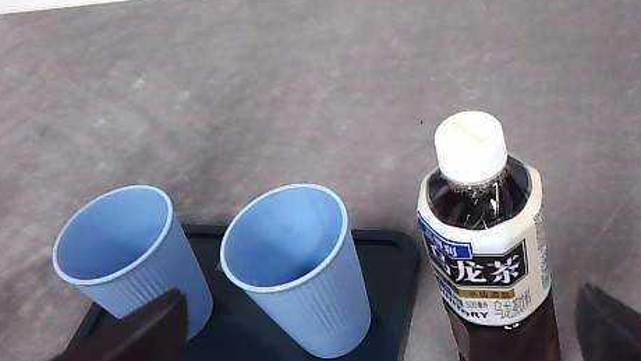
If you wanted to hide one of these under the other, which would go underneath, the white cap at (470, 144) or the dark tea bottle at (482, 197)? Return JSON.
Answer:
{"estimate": "the white cap"}
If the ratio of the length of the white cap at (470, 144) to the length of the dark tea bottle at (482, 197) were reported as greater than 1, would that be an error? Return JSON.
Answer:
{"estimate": "yes"}
